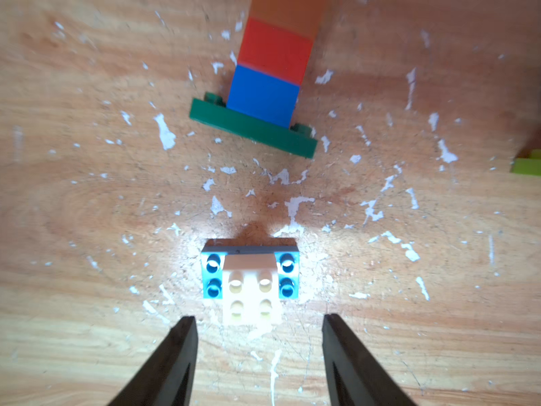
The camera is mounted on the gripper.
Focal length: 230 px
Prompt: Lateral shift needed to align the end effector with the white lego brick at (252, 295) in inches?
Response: left 0.2

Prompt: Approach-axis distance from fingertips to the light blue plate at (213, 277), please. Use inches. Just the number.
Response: 1.9

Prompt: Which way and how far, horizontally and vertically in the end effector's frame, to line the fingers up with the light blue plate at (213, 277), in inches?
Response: left 1.2 / down 0.8

